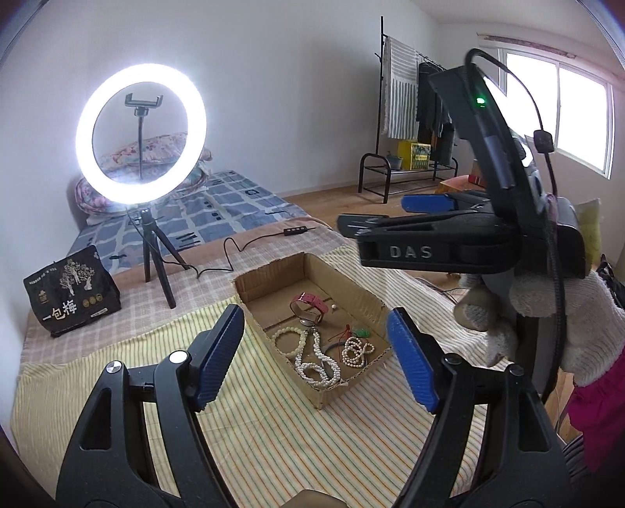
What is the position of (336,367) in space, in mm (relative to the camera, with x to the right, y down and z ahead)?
(31, 161, 291)

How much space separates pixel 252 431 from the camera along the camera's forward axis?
0.229 metres

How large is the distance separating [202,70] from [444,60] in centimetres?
290.0

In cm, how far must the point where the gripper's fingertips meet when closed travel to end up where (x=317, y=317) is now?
27.4

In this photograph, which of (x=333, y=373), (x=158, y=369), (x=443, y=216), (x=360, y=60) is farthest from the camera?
(x=360, y=60)

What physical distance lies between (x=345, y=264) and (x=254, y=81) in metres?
1.570

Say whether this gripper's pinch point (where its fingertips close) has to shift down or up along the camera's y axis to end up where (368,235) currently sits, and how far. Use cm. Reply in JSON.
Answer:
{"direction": "up", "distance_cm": 4.1}

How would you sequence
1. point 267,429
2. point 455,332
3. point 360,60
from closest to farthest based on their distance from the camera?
point 267,429 → point 455,332 → point 360,60

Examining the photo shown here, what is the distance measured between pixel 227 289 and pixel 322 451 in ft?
1.169

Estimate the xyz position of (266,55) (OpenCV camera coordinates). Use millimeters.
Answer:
(-339, -1402, 1328)

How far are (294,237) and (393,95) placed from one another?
1.712 metres

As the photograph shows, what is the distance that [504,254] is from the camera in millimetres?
77

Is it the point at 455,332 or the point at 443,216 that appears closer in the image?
the point at 443,216

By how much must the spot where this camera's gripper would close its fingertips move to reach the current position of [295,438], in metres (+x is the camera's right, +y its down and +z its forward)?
(-0.022, 0.200, 0.096)

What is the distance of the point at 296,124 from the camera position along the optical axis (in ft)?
5.687

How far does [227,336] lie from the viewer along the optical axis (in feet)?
0.311

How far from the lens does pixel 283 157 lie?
1810 millimetres

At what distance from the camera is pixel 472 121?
0.260 feet

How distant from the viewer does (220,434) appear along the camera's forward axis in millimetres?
218

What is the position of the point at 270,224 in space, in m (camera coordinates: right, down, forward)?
(-0.136, -0.072, 0.747)

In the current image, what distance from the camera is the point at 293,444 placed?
21.9 cm

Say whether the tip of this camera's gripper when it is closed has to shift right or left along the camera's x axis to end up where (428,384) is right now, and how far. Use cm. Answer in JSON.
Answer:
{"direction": "right", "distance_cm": 4.0}

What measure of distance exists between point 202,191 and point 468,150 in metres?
2.961

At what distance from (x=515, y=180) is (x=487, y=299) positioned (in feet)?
0.261

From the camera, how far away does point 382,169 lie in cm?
202.7

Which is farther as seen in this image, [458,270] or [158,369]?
[458,270]

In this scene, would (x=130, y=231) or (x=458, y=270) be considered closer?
(x=458, y=270)
